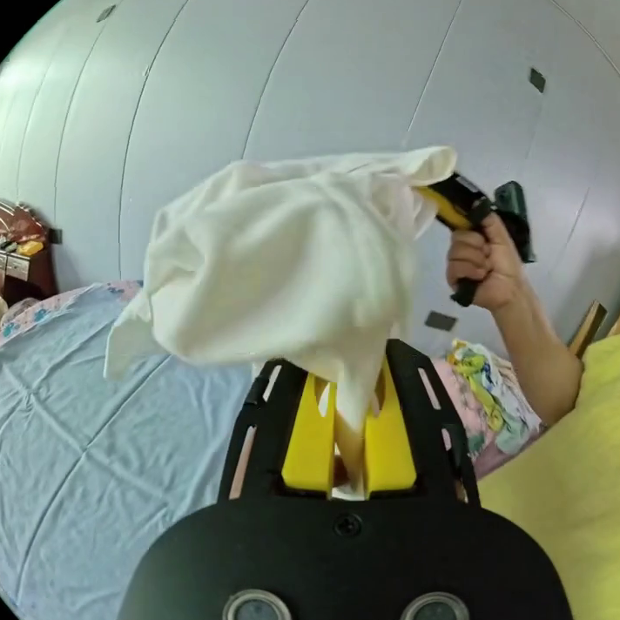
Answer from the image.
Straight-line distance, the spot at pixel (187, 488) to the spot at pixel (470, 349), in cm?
158.1 cm

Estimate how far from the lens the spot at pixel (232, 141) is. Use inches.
38.1 in

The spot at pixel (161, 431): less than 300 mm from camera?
no

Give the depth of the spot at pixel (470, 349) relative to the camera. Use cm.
130.8 cm

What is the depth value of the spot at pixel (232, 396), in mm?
822 mm

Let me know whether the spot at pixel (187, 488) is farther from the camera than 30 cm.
yes

